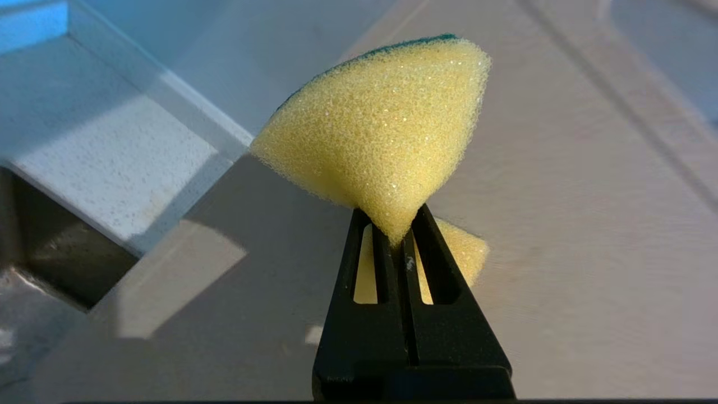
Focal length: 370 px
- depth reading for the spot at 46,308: 43.4 centimeters.
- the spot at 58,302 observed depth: 44.1 centimeters.
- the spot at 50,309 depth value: 43.6 centimeters.
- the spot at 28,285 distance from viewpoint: 43.6 centimeters.
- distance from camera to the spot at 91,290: 41.9 centimeters.
